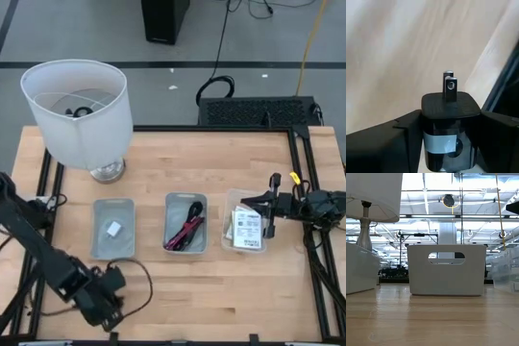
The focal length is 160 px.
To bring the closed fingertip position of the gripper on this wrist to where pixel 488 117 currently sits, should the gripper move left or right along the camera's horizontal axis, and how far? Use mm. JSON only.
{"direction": "right", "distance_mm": 19}

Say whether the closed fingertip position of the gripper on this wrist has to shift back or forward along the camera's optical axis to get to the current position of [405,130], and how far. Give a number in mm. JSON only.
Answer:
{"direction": "back", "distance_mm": 44}

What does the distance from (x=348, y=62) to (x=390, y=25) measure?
0.06 metres

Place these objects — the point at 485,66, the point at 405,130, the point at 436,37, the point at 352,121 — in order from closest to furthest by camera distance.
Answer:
the point at 405,130 → the point at 352,121 → the point at 436,37 → the point at 485,66

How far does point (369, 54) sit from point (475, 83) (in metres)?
0.14

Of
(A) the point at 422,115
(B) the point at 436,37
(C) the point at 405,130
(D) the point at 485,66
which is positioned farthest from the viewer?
(D) the point at 485,66

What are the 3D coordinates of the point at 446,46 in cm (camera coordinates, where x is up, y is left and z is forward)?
(5.0, -1.8, 19.6)

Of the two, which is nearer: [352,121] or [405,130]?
[405,130]

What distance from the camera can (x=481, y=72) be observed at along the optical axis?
0.23m

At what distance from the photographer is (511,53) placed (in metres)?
0.24

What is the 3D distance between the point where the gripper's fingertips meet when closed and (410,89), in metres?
0.08

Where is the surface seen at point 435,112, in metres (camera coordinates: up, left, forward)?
(-0.014, -0.002, 0.086)

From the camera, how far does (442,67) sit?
0.20 metres

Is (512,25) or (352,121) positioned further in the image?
(512,25)

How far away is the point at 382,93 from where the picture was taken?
16.9 cm

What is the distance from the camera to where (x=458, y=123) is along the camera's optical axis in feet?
0.27

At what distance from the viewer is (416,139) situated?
0.08 meters

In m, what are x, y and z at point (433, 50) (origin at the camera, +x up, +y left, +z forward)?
(0.043, -0.001, 0.190)

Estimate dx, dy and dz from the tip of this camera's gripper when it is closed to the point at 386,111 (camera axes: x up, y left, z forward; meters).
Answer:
(-0.008, 0.061, 0.064)

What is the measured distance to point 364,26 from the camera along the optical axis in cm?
15.5

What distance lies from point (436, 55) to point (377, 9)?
0.268 ft

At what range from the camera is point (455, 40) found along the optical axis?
0.20 m

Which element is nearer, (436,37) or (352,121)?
(352,121)

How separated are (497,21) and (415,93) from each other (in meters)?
0.16

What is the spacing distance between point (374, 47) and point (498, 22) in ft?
0.59

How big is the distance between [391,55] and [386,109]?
0.197ft

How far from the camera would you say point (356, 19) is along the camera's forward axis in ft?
0.50
